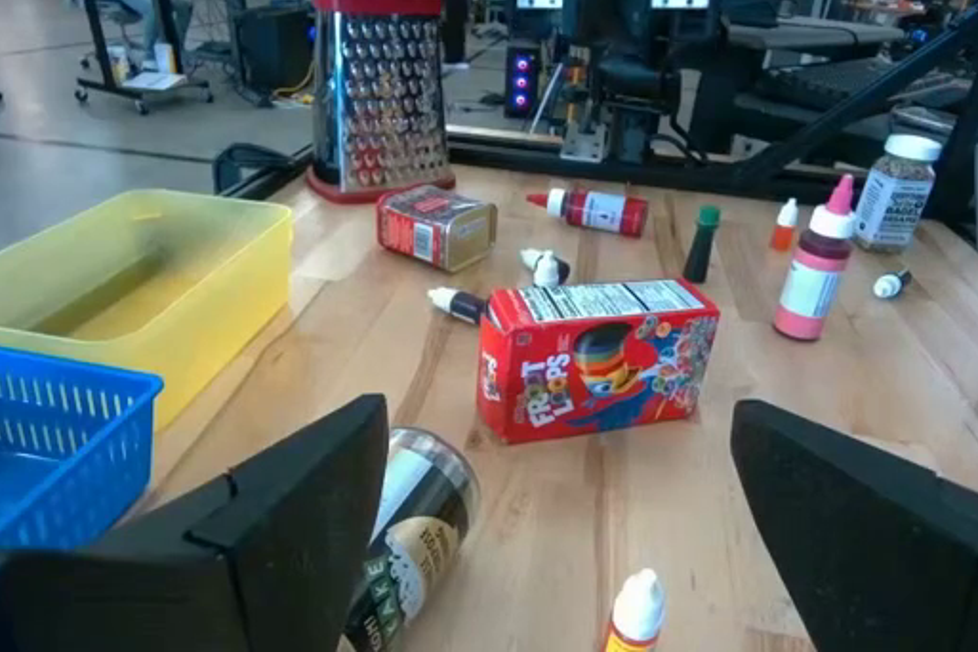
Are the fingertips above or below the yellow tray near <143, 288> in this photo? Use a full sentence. In the photo, the fingertips are below the yellow tray near <143, 288>.
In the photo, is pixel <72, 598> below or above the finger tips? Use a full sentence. In the photo, pixel <72, 598> is below the finger tips.
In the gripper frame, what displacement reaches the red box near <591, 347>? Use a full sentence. Move the gripper 0.030 m right, 0.060 m down and 0.177 m forward.
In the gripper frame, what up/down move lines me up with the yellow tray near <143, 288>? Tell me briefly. Shift 0.062 m down.
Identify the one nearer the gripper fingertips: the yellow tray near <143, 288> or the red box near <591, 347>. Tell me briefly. The red box is the closer one.
